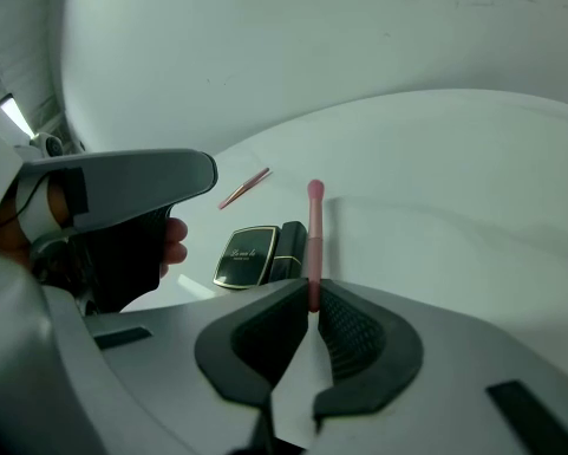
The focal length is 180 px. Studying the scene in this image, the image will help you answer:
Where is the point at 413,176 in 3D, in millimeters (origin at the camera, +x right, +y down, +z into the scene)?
(134, -49, 149)

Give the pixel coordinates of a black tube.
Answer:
(288, 248)

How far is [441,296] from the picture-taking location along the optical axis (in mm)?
90

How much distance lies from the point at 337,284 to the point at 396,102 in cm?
36.2

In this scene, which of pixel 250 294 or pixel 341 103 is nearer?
pixel 250 294

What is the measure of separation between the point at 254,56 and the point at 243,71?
0.059 metres

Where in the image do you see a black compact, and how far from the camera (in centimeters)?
(246, 253), 17.7 centimeters

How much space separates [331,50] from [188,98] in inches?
21.39

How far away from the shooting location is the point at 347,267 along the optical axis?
0.139 m

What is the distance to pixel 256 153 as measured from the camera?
0.400 m

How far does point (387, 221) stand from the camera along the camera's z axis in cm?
14.1

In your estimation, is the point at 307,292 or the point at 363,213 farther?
the point at 363,213

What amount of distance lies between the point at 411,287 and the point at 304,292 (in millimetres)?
75

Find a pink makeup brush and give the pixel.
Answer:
[315, 221]

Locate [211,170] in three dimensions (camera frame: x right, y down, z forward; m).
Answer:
(-0.045, -0.033, 0.105)

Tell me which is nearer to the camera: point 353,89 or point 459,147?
point 459,147

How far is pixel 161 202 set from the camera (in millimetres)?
83

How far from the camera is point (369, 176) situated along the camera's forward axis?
0.599 ft

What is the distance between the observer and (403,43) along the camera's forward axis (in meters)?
0.188

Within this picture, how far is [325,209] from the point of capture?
7.41 inches
